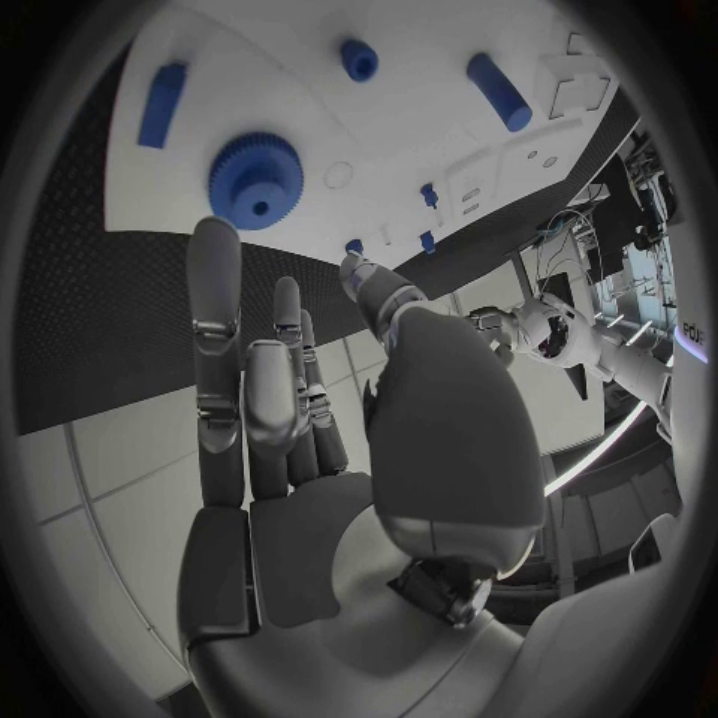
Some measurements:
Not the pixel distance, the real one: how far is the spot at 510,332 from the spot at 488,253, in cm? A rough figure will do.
Just about 38 cm.

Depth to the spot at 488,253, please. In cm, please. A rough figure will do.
The depth is 57 cm.

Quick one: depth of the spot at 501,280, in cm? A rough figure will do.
The camera is 105 cm from the spot at 501,280.

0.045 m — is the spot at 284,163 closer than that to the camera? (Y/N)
N

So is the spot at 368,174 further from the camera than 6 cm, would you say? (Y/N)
Y

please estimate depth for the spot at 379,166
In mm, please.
The depth is 133 mm.

